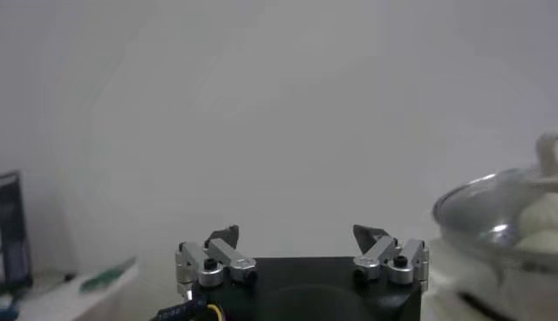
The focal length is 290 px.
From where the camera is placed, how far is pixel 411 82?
0.585 meters

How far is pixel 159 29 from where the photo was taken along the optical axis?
661mm

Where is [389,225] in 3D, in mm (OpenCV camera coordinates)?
(228, 132, 605)

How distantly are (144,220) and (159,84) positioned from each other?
32.4cm

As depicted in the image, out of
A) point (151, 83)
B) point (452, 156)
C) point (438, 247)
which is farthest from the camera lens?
point (151, 83)

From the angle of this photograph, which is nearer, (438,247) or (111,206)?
(438,247)

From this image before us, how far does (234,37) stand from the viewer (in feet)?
2.083

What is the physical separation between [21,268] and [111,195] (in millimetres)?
219

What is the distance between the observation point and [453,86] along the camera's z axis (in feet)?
1.881

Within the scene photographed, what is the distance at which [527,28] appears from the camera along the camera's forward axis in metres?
0.545

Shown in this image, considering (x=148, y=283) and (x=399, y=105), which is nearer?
(x=399, y=105)

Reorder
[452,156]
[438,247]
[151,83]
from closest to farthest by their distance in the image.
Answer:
[438,247], [452,156], [151,83]

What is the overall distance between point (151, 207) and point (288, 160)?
1.137ft

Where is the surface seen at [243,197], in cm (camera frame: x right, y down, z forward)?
(-8.6, 7.7, 64.7)

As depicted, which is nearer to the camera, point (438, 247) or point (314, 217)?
point (438, 247)

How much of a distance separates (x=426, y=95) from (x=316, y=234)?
369 millimetres

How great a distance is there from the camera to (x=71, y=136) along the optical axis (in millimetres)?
702

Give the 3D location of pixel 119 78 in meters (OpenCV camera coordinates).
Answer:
(-0.389, -0.203, 0.679)

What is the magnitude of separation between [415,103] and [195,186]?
1.675 ft

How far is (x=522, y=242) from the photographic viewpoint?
33.4 cm

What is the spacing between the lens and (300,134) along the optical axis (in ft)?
2.045

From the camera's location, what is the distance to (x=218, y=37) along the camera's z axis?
64.0 centimetres

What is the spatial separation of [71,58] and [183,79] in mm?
298
